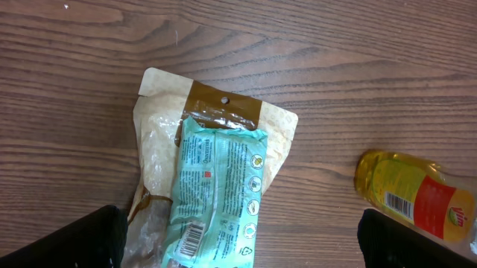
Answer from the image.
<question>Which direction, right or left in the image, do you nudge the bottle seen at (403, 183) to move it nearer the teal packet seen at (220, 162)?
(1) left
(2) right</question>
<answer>1</answer>
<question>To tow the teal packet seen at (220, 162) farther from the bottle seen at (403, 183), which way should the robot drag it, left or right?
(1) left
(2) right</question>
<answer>1</answer>
